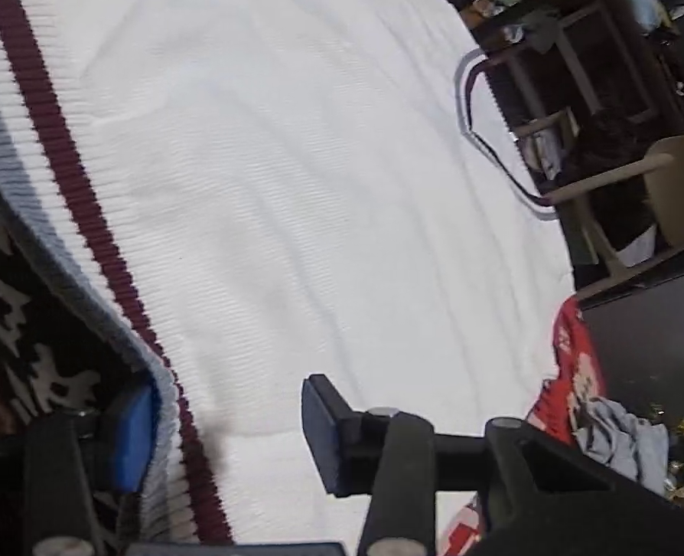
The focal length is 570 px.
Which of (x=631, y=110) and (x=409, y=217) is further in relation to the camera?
(x=631, y=110)

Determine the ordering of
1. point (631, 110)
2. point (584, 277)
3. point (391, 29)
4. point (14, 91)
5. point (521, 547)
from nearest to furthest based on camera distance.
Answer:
point (521, 547) < point (14, 91) < point (391, 29) < point (584, 277) < point (631, 110)

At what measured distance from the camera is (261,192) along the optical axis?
23.8cm

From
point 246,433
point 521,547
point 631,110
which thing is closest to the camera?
point 521,547

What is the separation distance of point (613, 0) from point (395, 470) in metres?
1.847

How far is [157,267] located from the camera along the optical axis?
18.7 centimetres

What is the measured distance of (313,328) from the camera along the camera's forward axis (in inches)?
9.33

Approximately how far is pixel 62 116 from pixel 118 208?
39mm

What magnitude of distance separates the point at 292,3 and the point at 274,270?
0.593 ft

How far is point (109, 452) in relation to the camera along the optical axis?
8.7cm

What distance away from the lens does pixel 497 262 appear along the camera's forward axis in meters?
0.424

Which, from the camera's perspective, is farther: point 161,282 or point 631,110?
point 631,110

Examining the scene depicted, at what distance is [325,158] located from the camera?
282 mm

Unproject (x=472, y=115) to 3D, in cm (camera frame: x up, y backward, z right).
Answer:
(14.6, -50.1, 12.4)

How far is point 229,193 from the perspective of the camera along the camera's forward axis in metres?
0.223

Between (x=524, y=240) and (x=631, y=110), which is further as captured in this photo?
(x=631, y=110)

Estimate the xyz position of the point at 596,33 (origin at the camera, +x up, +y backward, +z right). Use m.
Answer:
(0.848, -1.781, 0.962)

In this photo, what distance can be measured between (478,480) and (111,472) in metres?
0.062

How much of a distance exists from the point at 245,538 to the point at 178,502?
30 millimetres

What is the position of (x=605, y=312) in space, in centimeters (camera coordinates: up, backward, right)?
(-11.8, -169.5, 85.8)

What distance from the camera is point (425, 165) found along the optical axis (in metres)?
0.373

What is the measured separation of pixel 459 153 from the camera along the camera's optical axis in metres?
0.435

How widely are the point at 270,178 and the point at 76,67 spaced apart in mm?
96
